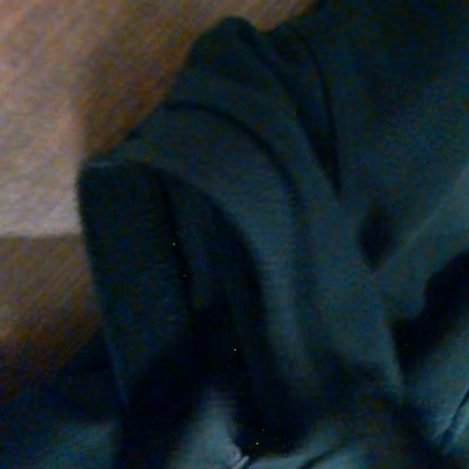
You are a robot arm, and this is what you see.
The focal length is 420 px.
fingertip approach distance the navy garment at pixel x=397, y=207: 5.0 cm
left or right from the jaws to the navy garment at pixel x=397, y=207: right
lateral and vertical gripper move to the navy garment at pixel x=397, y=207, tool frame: 3.2 cm to the right, then 2.2 cm up
